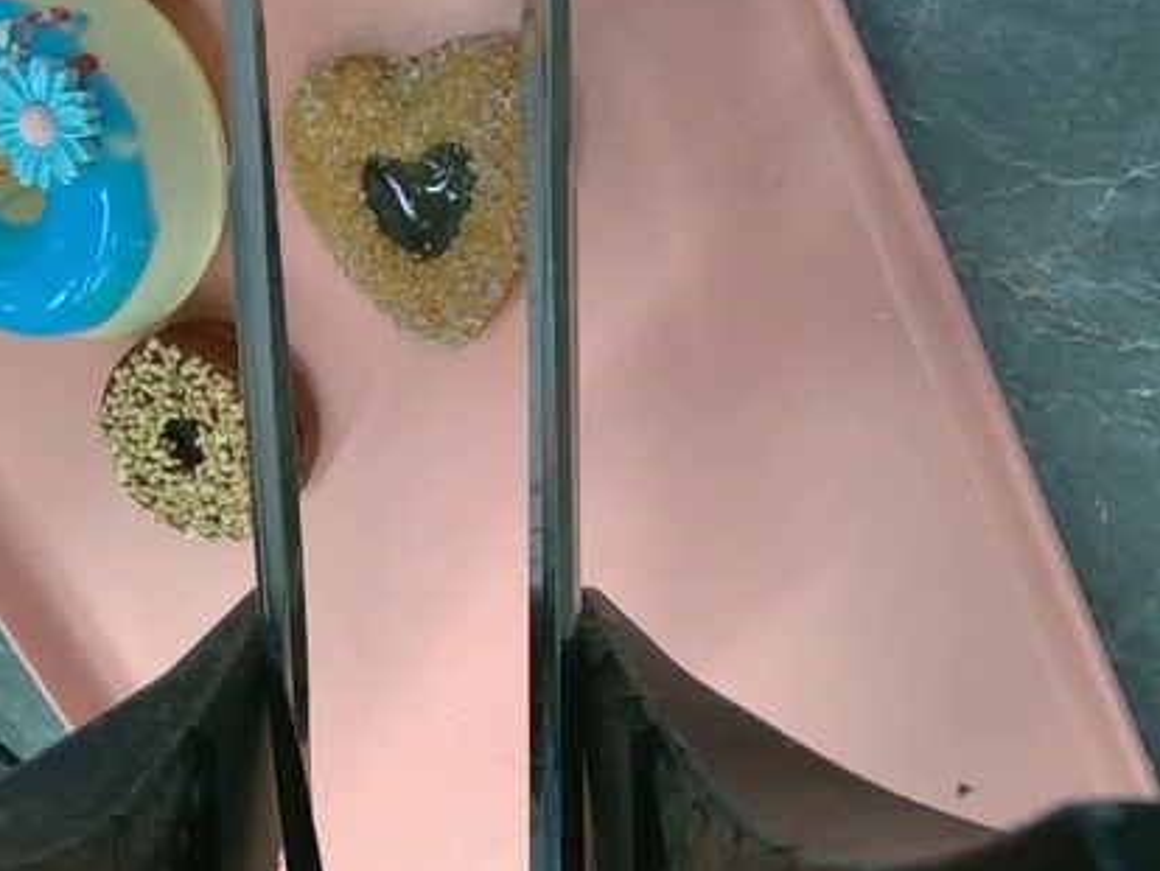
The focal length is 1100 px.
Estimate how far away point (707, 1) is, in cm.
16.7
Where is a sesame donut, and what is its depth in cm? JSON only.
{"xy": [175, 410], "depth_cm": 21.4}
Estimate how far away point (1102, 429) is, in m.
0.174
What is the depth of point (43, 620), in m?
0.271
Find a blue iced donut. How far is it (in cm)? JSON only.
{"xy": [37, 130], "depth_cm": 17.7}
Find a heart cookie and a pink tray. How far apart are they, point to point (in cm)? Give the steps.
Heart cookie: pixel (404, 149), depth: about 18.3 cm
Pink tray: pixel (816, 513), depth: about 19.4 cm
Difference across the image: about 9.5 cm
Depth difference = 19.4 - 18.3 = 1.1 cm
Distance = sqrt(difference across the image^2 + depth difference^2) = sqrt(9.5^2 + 1.1^2) = 9.6 cm
